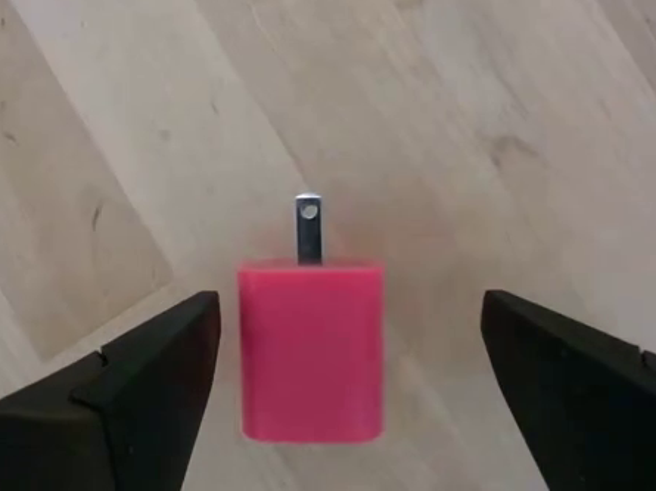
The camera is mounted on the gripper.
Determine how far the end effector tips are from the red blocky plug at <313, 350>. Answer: 0.6 in
